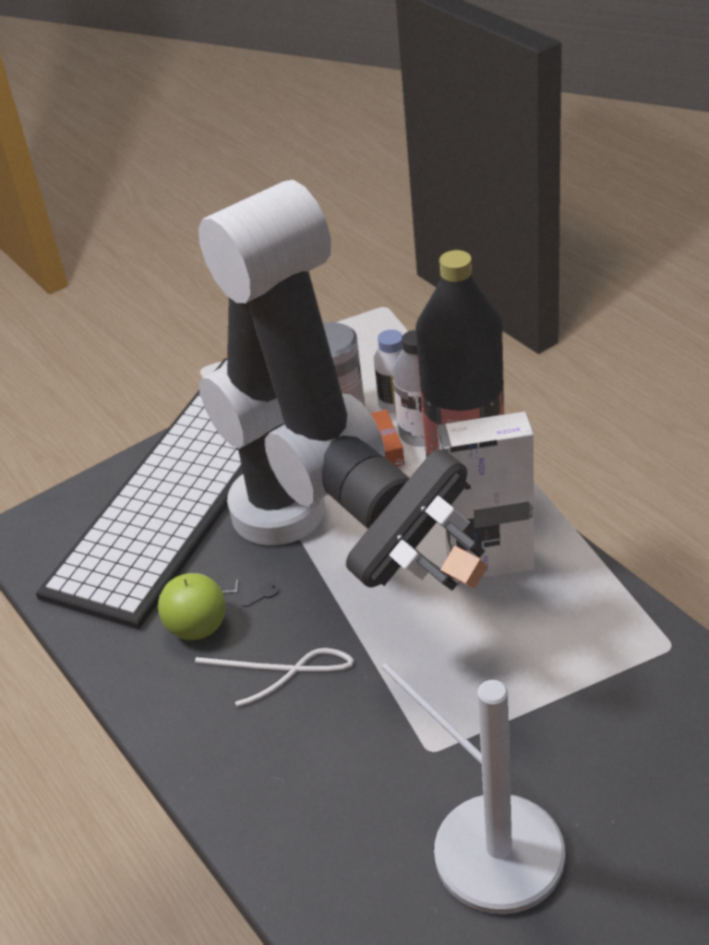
**Which is further into the scene, the keyboard at (x=150, y=524) or the block at (x=464, y=568)?**
The keyboard

**depth from camera for the box at (x=495, y=489)
A rough figure will do.**
129cm

**Quick one: depth of the spot at pixel (x=219, y=661)? A rough figure will do.**
132cm

**From this vantage point, how far off is the spot at pixel (x=555, y=296)? A rough figure will do.**
276cm

**Where along the depth axis is the spot at pixel (x=169, y=508), counting from the camera? A rough figure will do.**
148cm

**Which of the two, the spot at pixel (x=190, y=287) or the spot at pixel (x=496, y=845), is further from the camera?**
The spot at pixel (x=190, y=287)

**What's the depth to the spot at pixel (x=538, y=472)? A rough figure will do.**
256cm

